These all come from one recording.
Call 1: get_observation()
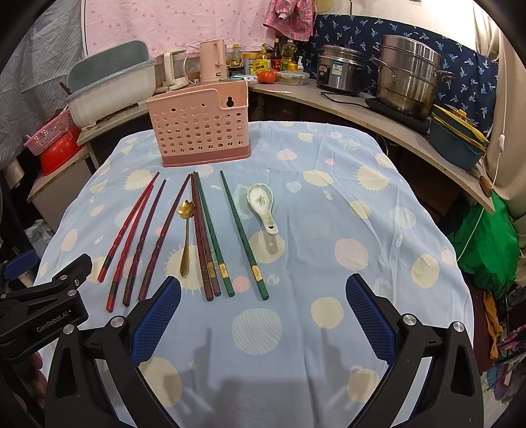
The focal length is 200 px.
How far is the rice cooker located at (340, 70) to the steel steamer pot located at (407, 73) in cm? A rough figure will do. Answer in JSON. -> {"estimate_cm": 37}
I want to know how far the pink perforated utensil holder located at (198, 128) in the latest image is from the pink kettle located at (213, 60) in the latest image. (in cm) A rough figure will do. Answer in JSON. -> {"estimate_cm": 80}
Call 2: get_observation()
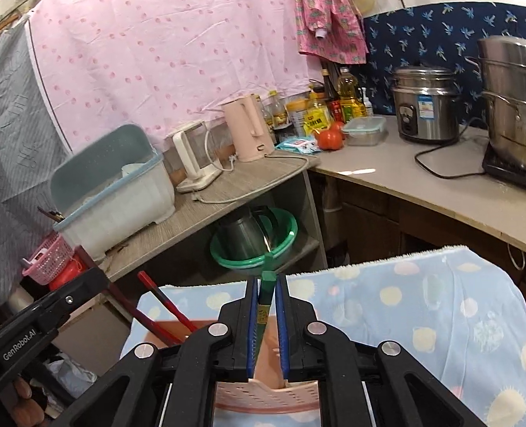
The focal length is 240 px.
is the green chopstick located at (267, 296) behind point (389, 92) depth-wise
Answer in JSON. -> {"estimate": false}
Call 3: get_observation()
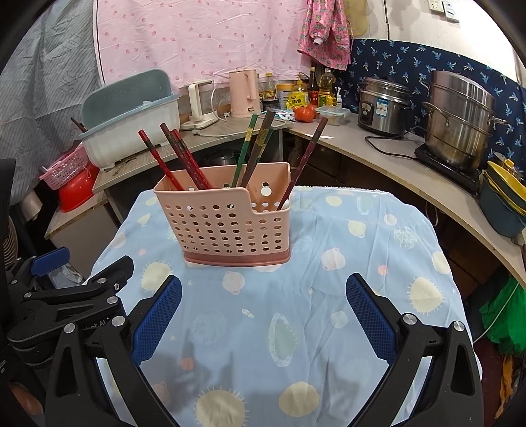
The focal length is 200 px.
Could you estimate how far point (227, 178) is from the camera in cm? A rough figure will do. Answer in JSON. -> {"estimate_cm": 29}
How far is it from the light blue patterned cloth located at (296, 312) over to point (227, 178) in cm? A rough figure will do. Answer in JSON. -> {"estimate_cm": 21}
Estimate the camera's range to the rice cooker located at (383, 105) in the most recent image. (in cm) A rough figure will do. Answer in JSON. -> {"estimate_cm": 65}
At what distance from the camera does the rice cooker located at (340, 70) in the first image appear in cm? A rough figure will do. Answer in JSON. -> {"estimate_cm": 72}
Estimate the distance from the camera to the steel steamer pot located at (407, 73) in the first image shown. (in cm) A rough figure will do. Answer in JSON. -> {"estimate_cm": 45}
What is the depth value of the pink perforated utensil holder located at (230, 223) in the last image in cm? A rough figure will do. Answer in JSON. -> {"estimate_cm": 27}
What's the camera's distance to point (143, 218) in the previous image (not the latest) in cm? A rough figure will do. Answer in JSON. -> {"estimate_cm": 64}
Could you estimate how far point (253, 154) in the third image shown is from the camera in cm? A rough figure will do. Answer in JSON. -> {"estimate_cm": 21}
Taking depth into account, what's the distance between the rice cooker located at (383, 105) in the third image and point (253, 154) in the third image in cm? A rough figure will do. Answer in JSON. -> {"estimate_cm": 79}
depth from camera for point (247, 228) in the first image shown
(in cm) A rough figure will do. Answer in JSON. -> {"estimate_cm": 27}
